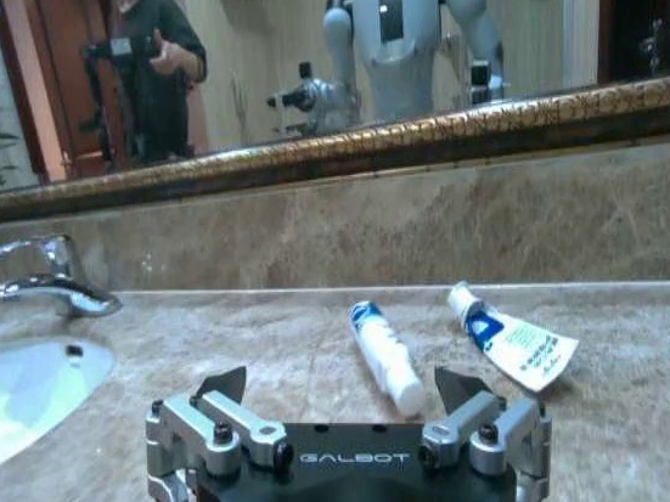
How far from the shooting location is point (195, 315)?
24.63 inches

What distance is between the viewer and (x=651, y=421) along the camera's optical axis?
1.034 feet

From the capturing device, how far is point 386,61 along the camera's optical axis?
4.267 ft

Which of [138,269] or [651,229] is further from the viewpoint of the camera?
[138,269]

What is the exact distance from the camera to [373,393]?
39.6cm

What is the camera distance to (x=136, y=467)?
357mm

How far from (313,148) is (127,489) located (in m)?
0.38

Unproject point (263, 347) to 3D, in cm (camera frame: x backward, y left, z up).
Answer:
(-50.7, 9.3, -9.3)

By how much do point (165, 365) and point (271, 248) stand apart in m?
0.21

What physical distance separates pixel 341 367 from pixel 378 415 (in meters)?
0.08

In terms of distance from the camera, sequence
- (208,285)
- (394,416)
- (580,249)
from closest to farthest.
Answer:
(394,416), (580,249), (208,285)

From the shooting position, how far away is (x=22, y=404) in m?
0.48

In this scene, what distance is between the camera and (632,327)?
16.50 inches

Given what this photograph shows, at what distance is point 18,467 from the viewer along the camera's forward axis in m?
0.38

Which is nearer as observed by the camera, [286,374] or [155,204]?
[286,374]

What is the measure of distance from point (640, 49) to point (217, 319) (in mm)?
1562

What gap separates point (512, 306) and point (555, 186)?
12.2 centimetres

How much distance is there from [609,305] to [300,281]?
406 millimetres

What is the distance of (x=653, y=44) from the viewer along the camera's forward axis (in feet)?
4.34

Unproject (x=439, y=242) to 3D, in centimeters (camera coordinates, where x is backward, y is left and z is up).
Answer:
(-55.1, -14.3, 0.9)

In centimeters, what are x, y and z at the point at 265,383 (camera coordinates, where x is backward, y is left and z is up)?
(-43.8, 7.8, -11.1)

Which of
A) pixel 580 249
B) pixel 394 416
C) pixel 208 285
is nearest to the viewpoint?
pixel 394 416

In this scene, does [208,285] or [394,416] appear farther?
[208,285]
